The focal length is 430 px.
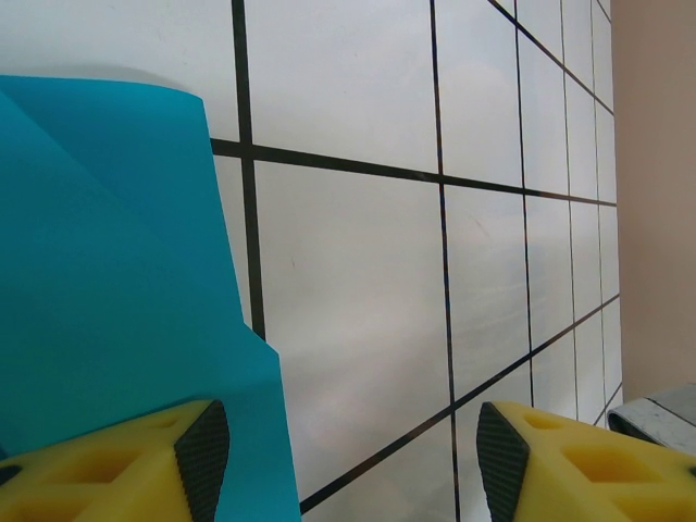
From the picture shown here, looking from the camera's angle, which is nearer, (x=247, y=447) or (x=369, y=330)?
(x=247, y=447)

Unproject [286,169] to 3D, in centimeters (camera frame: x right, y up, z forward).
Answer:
(-1.7, 2.6, 12.1)

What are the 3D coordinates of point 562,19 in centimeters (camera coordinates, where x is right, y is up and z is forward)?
(16.8, 18.9, 33.0)

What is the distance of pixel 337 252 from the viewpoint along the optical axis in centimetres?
13.6

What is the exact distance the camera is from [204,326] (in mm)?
94

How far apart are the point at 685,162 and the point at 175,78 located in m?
0.575

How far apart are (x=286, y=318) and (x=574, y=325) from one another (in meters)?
0.298

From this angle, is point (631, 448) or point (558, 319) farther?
point (558, 319)

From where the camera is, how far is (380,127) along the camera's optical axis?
15.3 centimetres

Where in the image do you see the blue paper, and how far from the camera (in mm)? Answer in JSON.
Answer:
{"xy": [110, 305], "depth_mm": 80}

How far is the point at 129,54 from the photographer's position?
0.293ft

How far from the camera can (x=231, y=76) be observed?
0.108 m

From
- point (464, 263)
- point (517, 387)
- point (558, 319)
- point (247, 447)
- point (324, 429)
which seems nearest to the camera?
point (247, 447)

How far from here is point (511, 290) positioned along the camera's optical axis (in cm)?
24.2

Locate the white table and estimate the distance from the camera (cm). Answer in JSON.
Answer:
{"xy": [359, 305], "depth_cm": 14.3}

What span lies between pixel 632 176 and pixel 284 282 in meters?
0.542

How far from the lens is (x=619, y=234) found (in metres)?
0.524

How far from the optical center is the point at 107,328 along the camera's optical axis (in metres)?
0.079
